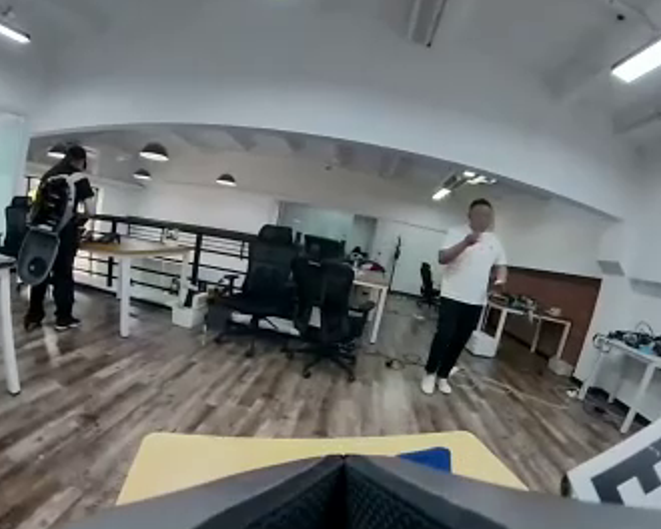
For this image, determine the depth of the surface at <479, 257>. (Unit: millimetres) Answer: 2292 millimetres from the camera.
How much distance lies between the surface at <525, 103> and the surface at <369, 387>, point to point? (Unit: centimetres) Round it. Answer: About 340 centimetres, straight-line.
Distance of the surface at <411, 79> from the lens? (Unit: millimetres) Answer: 2949 millimetres, roughly.
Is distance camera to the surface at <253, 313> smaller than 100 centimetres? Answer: no
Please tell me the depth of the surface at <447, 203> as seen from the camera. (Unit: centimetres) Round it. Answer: It's about 500 centimetres away.
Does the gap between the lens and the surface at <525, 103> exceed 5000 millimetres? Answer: no
